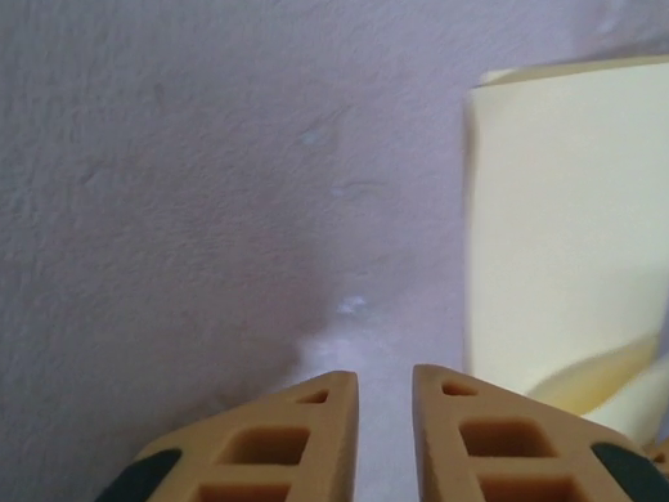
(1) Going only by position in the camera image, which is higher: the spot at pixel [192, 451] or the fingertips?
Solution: The fingertips.
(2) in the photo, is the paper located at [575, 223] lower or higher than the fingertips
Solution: Higher.
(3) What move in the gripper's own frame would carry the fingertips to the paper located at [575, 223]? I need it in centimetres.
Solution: Right: 5.5cm, up: 0.5cm, forward: 5.7cm.
